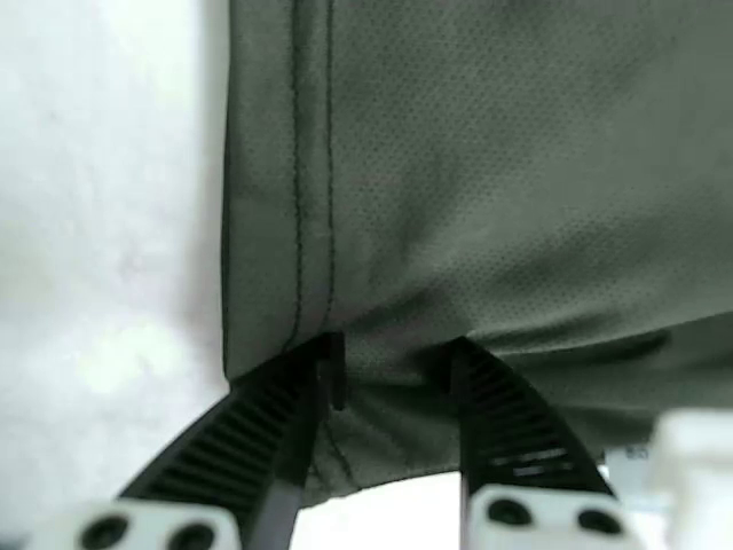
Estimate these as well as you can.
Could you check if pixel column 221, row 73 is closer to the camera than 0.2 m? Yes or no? yes
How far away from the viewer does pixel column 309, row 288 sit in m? 0.114 m
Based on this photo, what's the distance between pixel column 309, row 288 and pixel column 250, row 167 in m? 0.028 m
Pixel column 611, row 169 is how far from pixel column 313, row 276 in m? 0.069 m
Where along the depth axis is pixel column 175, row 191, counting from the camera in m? 0.122 m
